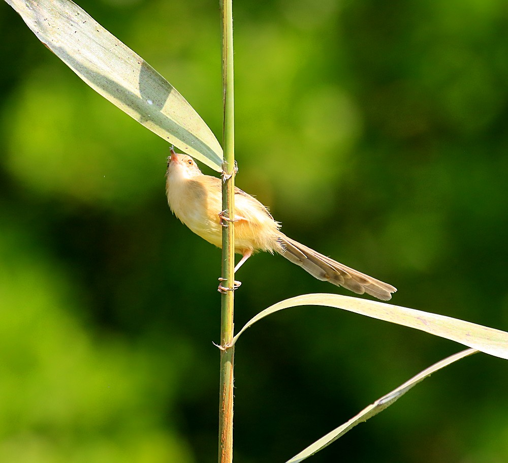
Q: Kindly provide the distance between point (201, 194) and the small brown bird at pixel (251, 226).
A: 3.2 cm
Q: Checking: how far is point (226, 6) from my camera right now?
A: 26.6 cm
Q: hey which is further back, the small brown bird at pixel (251, 226) or point (103, 73)
A: The small brown bird at pixel (251, 226)
Q: Need depth of point (201, 194) from the camera.
A: 41.9 cm
Q: How far away from the viewer does point (179, 183) sit?
A: 43.1 cm
